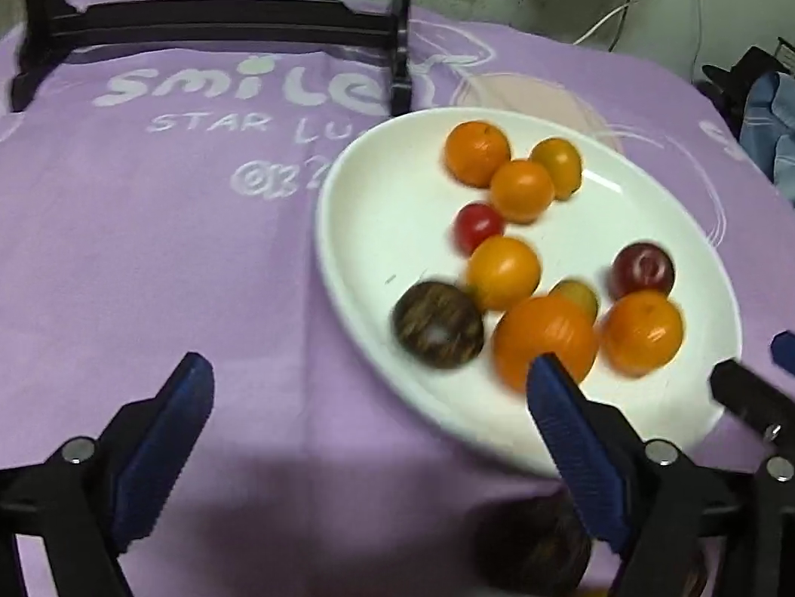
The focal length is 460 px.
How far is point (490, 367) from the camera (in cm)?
20.3
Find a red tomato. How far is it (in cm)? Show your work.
Position in the image: (479, 221)
Edges: (455, 239), (496, 211)
Size in pixels = √((496 - 455)² + (239 - 211)²) = 50 px
True size ≈ 2.7 cm
Depth = focal length × true size / size in pixels = 460 × 2.7 / 50 = 24.8 cm
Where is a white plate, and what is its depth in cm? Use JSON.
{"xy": [391, 201], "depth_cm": 26.7}
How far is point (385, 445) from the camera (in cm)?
17.5
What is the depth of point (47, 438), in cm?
14.7
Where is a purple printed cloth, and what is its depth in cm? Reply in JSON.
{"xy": [18, 275], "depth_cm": 19.7}
